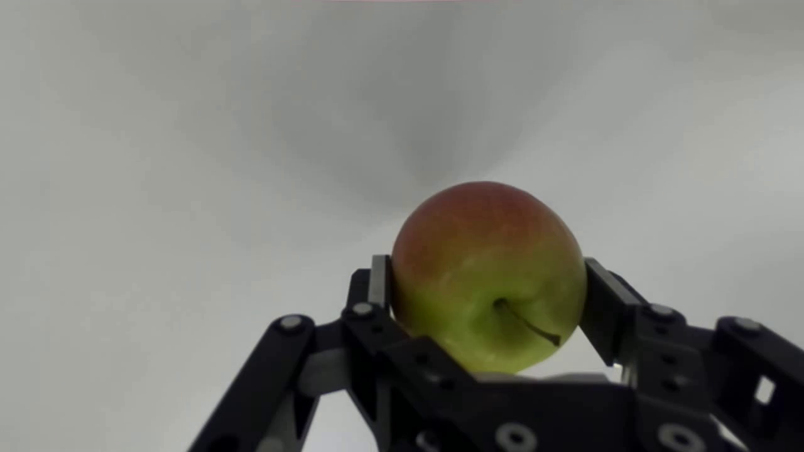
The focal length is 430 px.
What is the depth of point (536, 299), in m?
0.137
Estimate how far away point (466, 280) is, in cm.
13.4
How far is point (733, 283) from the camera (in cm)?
24.9
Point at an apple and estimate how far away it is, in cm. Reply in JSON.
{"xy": [482, 251], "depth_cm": 13.4}
